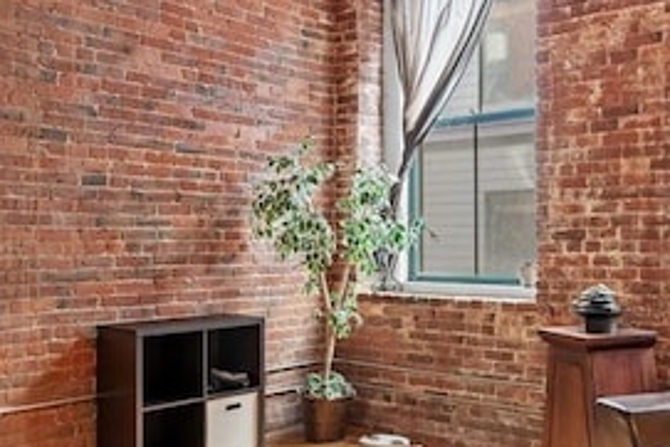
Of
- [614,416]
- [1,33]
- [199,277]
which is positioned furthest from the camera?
[199,277]

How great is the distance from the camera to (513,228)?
5096 mm

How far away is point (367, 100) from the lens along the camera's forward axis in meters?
5.66

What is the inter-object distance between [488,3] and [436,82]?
0.59 m

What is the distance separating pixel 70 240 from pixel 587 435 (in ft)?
8.80

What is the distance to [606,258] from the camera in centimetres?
427

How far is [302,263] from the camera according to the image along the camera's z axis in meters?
5.37

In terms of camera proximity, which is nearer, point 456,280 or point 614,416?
point 614,416

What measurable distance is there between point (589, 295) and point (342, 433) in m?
2.08

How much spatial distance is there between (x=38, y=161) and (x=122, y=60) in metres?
0.72

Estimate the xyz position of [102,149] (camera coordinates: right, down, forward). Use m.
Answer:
(-1.17, -0.37, 4.50)

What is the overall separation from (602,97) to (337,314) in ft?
6.65

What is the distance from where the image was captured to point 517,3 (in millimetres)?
5138

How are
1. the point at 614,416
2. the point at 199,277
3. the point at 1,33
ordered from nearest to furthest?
1. the point at 614,416
2. the point at 1,33
3. the point at 199,277

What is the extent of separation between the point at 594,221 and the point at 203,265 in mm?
2210

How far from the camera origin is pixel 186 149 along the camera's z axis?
4.85 m

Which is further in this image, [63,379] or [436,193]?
[436,193]

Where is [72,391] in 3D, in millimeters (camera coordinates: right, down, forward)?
(-1294, 849, 4367)

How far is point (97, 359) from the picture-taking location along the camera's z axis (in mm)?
4456

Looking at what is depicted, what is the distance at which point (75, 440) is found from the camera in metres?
4.37

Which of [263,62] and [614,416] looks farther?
[263,62]

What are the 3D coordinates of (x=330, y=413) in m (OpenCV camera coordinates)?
(-0.02, 1.18, 5.20)

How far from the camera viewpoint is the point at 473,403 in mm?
4854
